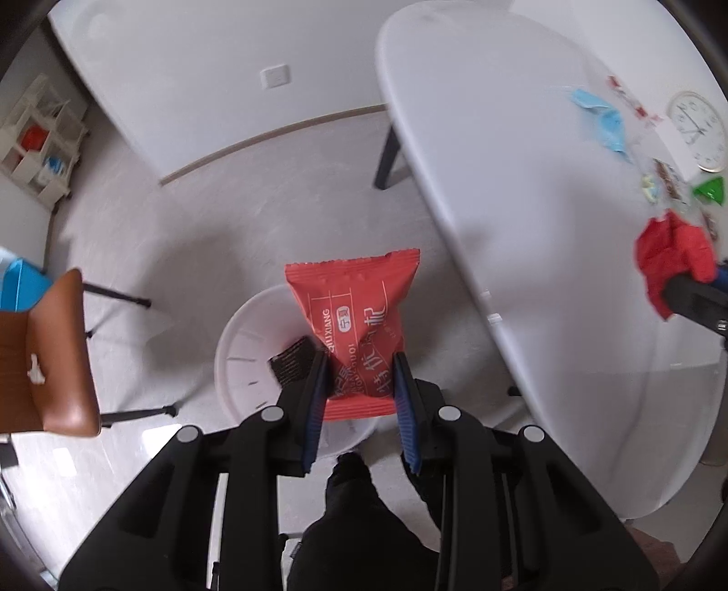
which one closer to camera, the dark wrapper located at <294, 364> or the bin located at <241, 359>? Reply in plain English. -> The bin is in front.
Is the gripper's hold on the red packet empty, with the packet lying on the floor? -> No, the gripper is holding it.
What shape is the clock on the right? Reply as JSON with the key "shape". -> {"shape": "round"}
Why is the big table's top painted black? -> The table's top isn't black; it is white.
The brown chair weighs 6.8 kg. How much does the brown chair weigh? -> 6.8 kg
